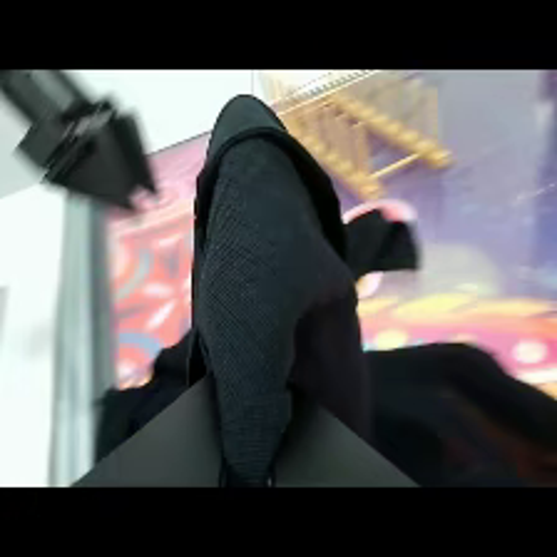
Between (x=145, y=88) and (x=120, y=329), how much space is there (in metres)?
0.586

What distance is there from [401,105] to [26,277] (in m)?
0.699

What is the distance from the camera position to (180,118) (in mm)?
1153

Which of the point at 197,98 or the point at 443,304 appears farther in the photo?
the point at 197,98

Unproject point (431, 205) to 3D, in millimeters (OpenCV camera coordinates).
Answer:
(251, -138, 755)

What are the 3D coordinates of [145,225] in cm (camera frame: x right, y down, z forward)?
(-15.9, -13.9, 94.2)

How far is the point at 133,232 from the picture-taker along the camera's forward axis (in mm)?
935

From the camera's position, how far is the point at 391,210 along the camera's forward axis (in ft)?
2.533

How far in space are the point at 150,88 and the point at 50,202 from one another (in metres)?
0.296

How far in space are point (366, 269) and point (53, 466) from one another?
41.4 centimetres

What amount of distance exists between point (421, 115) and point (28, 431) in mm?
771

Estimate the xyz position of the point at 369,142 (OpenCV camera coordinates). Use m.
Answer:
(0.209, -0.273, 0.936)

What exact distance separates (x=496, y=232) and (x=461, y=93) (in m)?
0.405

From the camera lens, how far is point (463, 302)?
608 mm

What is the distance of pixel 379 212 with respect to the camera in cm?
74.6

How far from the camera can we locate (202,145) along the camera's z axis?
1.118m

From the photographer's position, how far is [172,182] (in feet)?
3.382

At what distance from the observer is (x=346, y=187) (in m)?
0.850

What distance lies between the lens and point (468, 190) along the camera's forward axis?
755mm

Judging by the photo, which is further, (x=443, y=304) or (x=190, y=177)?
(x=190, y=177)

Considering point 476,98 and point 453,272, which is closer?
point 453,272
